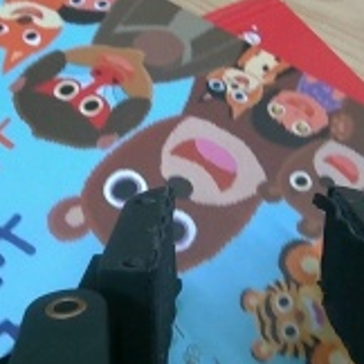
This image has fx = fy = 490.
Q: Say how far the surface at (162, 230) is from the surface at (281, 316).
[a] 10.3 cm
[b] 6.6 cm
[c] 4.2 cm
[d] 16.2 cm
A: [c]
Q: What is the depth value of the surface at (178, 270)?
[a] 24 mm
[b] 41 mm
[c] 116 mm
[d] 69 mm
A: [c]
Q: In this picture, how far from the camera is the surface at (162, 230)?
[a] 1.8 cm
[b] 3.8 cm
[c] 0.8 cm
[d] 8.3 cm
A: [d]
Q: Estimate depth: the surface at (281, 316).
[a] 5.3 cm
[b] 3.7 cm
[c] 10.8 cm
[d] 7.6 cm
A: [c]
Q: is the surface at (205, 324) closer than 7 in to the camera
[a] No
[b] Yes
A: [b]
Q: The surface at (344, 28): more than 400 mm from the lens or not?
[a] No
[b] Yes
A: [a]
